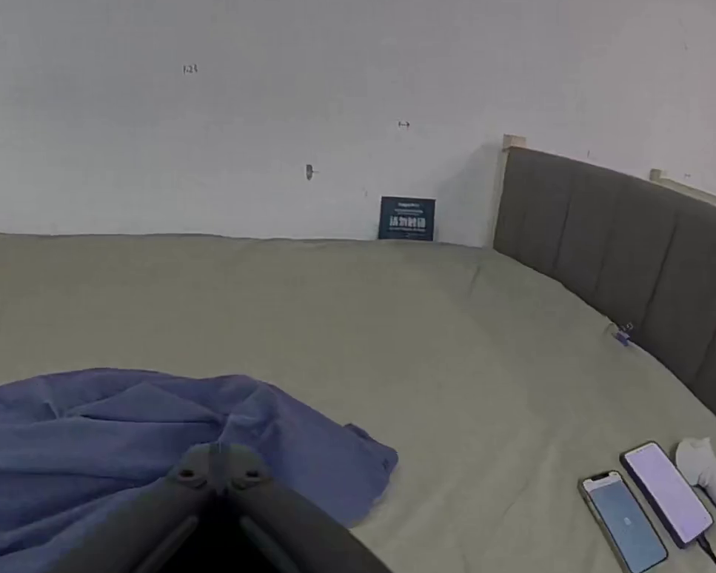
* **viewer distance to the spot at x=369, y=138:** 45.6in
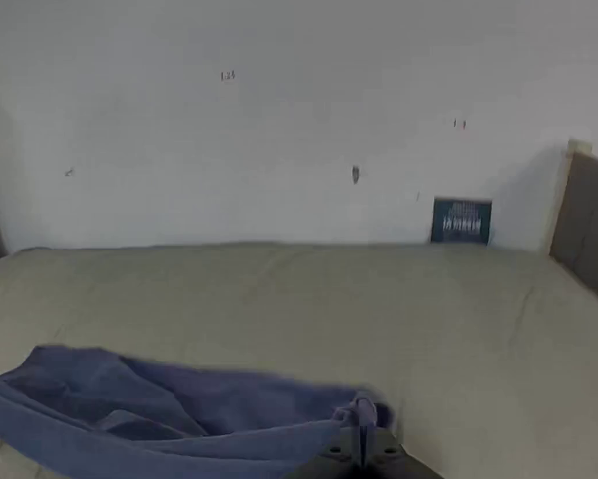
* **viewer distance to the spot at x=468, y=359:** 15.6in
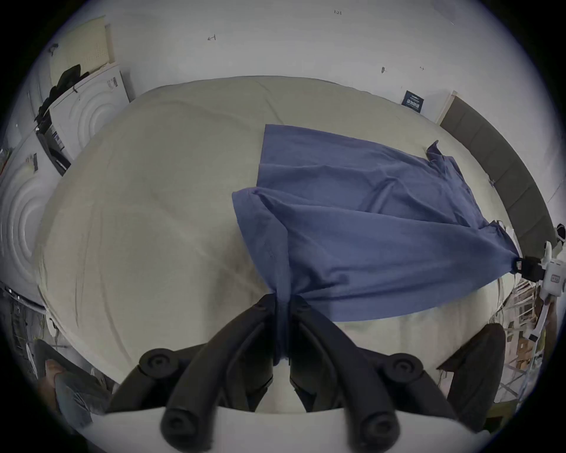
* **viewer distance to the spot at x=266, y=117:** 12.4in
